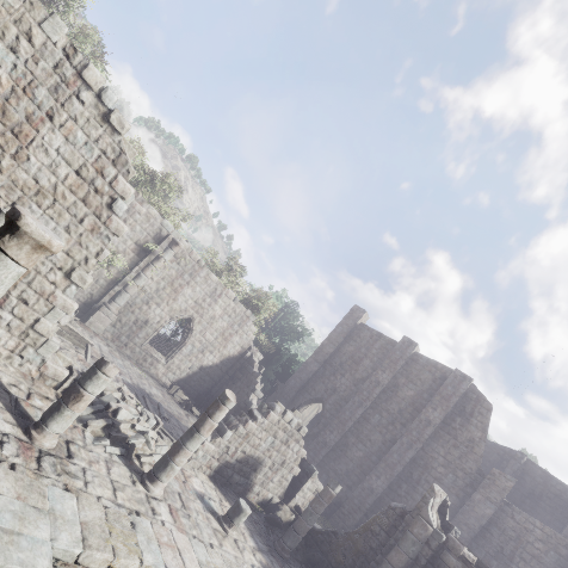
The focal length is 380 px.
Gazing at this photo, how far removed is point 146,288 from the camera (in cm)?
2049

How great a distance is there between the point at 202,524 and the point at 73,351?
8.27 meters

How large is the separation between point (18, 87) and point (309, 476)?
1778cm

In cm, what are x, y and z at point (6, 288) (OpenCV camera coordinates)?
(-298, 5, 384)

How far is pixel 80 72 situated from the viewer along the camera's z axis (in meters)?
8.93

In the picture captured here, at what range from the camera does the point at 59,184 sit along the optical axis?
9209mm

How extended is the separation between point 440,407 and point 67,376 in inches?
941

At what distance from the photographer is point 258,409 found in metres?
15.6

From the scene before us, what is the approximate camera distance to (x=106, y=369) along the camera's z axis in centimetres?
809

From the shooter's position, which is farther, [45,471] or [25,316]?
[25,316]

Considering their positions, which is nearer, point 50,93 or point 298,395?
point 50,93

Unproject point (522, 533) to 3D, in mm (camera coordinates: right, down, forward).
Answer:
(13230, 14118, 21757)

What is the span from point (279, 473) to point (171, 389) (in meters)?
8.14

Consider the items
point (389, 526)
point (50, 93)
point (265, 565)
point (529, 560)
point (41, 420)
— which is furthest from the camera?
point (529, 560)

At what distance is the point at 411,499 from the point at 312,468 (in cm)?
1066

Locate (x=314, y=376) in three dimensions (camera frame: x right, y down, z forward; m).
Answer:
(2.34, 7.69, 31.16)

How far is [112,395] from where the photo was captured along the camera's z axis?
11.2 metres

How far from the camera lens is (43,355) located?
32.6 feet

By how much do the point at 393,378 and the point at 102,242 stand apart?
79.9ft

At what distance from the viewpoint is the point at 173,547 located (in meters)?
7.73

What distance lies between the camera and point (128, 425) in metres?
11.0

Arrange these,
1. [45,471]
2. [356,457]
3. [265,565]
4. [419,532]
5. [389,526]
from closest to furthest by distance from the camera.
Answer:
[45,471] < [265,565] < [419,532] < [389,526] < [356,457]

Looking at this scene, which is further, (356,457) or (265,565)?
(356,457)
